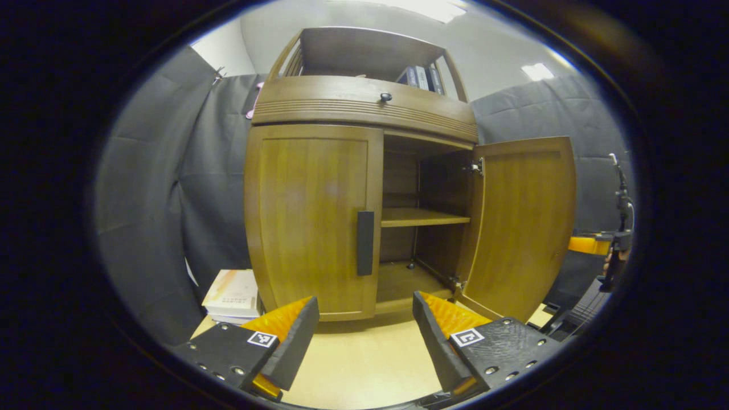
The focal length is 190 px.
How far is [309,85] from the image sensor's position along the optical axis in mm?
318

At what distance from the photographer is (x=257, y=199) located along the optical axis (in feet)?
1.058

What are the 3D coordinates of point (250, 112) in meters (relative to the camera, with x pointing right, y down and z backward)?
(-0.643, -0.610, -0.741)

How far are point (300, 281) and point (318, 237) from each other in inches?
5.22

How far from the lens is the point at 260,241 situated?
33.4cm

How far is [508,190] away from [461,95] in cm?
38.1

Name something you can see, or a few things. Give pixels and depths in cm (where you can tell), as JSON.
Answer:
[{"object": "dark vertical handle", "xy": [365, 243], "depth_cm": 36.0}, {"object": "inner shelf", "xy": [421, 216]}, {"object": "brown wooden shoe cabinet", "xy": [364, 108], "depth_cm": 35.2}]

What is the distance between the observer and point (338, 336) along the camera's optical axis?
424mm

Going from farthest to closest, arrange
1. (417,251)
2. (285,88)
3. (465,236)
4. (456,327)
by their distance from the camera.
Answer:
(417,251) > (465,236) > (285,88) > (456,327)

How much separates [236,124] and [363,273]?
103.2 cm

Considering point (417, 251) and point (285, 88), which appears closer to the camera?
point (285, 88)

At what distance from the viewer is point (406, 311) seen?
57.3 cm

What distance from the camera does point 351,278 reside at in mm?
400

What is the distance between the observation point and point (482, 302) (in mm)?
367

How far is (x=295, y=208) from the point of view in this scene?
0.347 m

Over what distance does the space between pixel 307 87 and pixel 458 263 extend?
2.313 feet

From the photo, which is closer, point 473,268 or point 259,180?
point 259,180

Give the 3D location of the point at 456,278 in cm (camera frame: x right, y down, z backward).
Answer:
(30.6, 26.8, -50.6)
